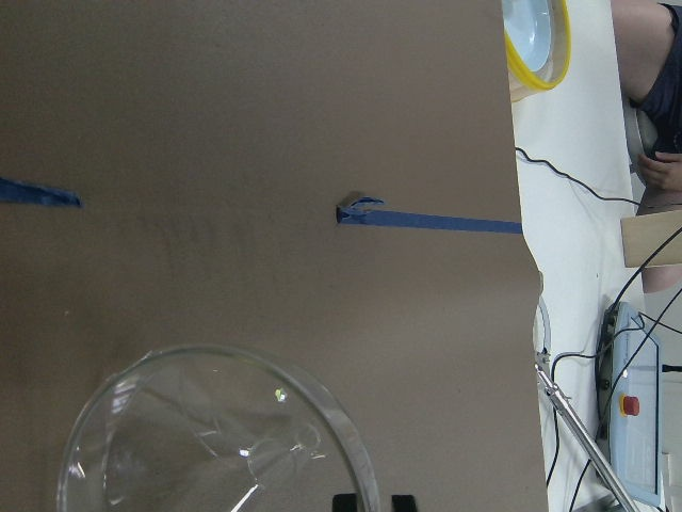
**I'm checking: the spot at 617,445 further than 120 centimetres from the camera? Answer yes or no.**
No.

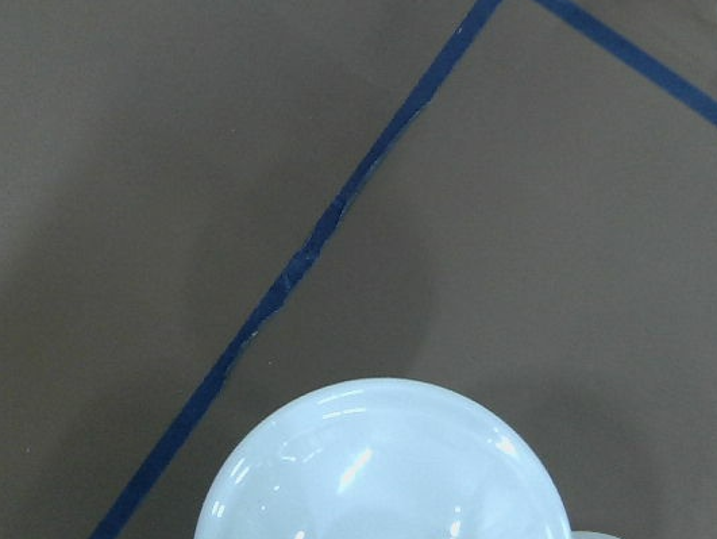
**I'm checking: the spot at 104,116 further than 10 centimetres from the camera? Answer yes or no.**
Yes.

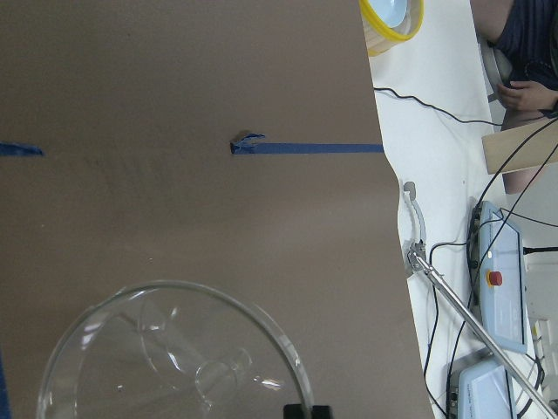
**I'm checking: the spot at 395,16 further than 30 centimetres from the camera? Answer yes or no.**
Yes.

